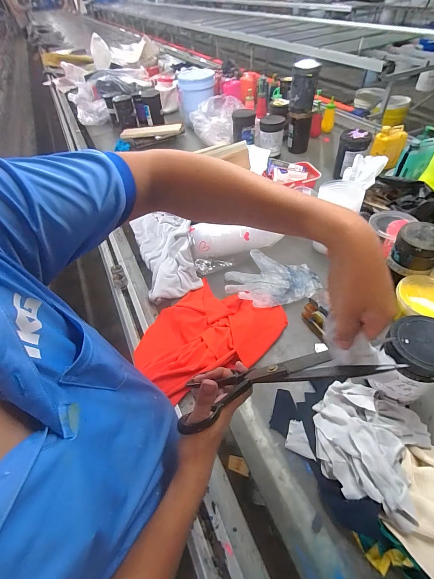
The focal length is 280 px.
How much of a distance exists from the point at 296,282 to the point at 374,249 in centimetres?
53.9

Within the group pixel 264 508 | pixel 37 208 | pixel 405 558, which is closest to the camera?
pixel 37 208

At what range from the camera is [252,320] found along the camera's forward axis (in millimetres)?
674

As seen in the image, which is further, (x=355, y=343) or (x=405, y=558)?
(x=405, y=558)

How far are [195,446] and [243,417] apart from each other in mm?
263

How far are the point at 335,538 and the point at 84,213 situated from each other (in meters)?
0.593

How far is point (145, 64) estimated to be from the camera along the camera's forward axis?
80.97 inches

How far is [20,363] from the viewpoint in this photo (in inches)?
8.16

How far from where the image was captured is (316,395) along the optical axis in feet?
1.912

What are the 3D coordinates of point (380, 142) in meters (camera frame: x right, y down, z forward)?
(0.623, -0.558, 1.064)

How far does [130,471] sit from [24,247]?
0.879 feet

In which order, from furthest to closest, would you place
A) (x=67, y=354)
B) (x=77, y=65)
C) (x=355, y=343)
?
1. (x=77, y=65)
2. (x=355, y=343)
3. (x=67, y=354)

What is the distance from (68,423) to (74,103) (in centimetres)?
216.2

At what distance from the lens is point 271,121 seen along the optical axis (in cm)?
137.7

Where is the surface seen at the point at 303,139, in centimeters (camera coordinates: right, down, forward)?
(43.0, -74.5, 138.7)

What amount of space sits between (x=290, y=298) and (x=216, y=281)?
0.719ft

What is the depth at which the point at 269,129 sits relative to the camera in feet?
4.580

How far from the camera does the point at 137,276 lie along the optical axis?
857 mm

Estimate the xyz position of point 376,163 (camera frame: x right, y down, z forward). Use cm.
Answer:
(52.3, -41.3, 91.8)

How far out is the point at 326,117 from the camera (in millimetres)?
1368

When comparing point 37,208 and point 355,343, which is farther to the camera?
point 355,343

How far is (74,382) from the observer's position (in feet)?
0.916

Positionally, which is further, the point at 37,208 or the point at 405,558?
the point at 405,558
